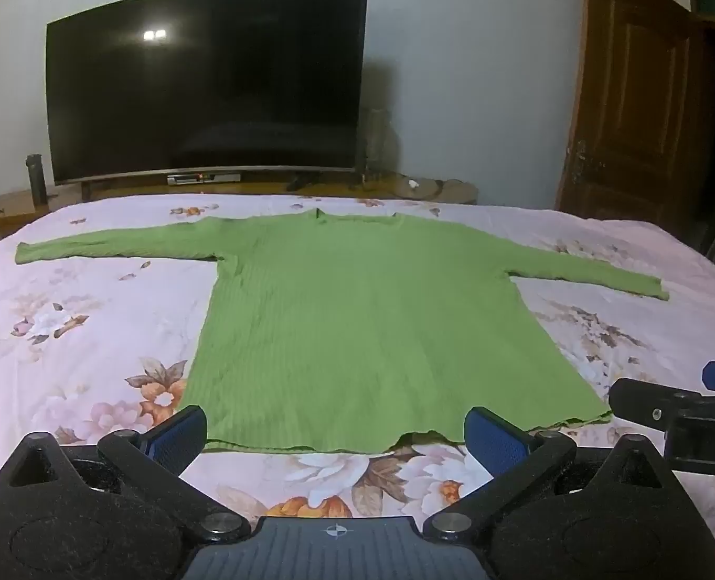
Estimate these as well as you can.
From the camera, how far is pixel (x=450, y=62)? Maybe 134.7cm.
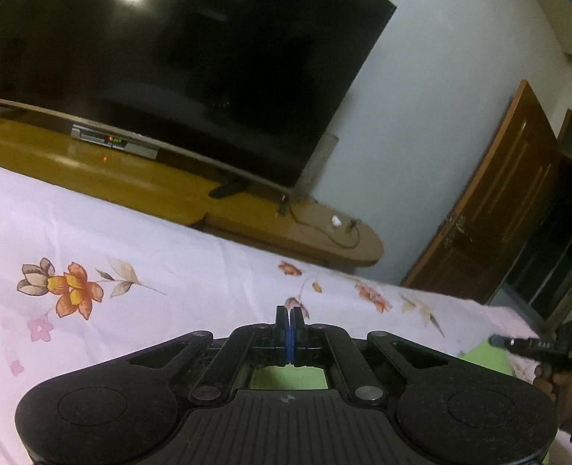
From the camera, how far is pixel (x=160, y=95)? Maybe 51.2cm.
